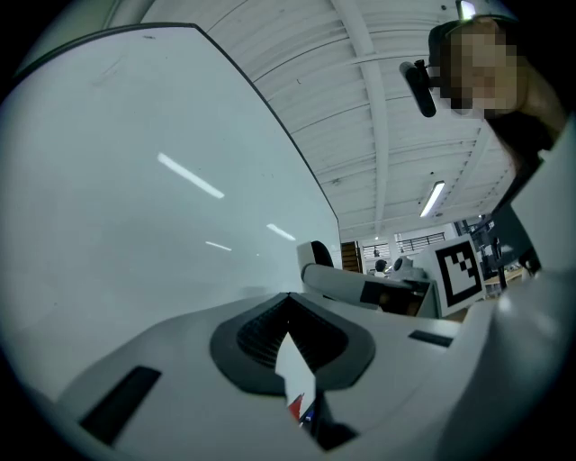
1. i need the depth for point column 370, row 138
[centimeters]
That's 126.6 cm.
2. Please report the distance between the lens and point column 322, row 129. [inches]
Point column 322, row 129 sits about 50.0 in away.
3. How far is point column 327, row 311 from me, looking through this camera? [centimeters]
7.4 cm from the camera.
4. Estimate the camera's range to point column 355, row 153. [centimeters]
Close to 149.5 cm.
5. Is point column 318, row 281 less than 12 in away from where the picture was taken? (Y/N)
Y.
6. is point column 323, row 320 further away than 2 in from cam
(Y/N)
Y.
